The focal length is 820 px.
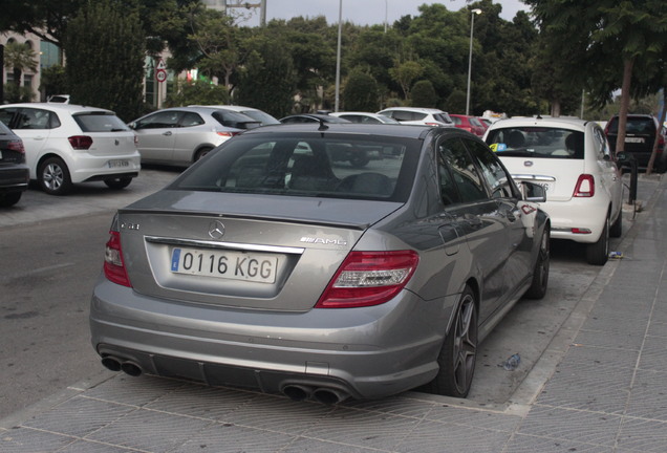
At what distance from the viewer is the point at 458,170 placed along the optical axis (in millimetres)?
5195

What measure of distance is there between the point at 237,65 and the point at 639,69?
990 inches

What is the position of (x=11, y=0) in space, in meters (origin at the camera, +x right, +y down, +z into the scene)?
(-7.60, -5.33, 19.33)

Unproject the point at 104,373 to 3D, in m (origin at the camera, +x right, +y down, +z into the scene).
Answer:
(-1.39, 0.89, 4.96)

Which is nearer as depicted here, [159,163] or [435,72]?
[159,163]

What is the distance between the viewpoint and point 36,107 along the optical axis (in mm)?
14727

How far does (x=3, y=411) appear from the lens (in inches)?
174

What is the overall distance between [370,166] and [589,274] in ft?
16.7

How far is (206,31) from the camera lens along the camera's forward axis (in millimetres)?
35969

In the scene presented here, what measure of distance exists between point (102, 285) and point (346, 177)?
1441 millimetres

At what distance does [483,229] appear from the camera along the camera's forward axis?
201 inches

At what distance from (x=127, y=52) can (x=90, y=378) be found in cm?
1685

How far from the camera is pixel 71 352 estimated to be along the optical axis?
219 inches

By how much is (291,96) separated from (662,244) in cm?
2081

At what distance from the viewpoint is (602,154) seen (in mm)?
9914

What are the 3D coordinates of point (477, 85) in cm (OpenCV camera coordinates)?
(1307, -1278, 7431)

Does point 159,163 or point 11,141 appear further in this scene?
point 159,163

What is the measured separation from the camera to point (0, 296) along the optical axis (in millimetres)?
7180

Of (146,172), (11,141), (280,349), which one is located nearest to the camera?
(280,349)

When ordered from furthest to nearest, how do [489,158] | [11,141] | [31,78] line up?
[31,78]
[11,141]
[489,158]

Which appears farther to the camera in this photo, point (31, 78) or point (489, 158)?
point (31, 78)

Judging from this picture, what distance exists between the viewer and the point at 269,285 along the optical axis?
3867mm

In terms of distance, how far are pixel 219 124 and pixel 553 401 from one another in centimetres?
1545
